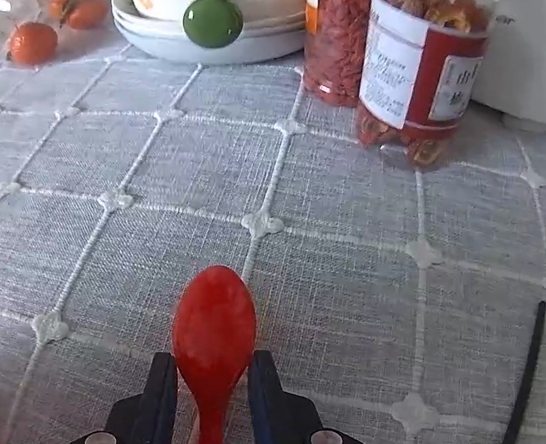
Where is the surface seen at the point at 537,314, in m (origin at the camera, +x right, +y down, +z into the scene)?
(0.119, 0.037, 0.152)

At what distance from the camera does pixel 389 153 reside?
209 millimetres

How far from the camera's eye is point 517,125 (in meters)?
0.23

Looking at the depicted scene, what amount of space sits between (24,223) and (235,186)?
0.11 metres

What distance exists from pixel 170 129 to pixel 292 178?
77 mm

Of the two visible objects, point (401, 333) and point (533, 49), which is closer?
point (401, 333)

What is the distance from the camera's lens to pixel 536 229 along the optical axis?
182 mm

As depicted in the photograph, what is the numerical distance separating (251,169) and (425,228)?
0.09 metres

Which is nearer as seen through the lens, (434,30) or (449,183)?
(434,30)

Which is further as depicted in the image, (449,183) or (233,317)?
(449,183)

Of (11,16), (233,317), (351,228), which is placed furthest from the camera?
(11,16)

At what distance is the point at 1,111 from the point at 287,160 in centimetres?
21.2

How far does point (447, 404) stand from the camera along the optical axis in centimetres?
12.9

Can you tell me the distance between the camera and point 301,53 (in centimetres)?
27.9

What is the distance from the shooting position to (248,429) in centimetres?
12.3

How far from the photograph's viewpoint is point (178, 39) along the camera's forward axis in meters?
0.24

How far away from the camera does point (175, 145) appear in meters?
0.21

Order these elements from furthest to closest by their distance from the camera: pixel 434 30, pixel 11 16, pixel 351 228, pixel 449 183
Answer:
1. pixel 11 16
2. pixel 449 183
3. pixel 351 228
4. pixel 434 30

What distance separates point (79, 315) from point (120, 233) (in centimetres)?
4.3

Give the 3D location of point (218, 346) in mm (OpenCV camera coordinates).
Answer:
(-16, 36, 116)

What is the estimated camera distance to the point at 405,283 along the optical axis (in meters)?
0.16

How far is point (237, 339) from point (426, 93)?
13.3 centimetres

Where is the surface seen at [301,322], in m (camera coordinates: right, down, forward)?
(0.011, 0.037, 0.150)
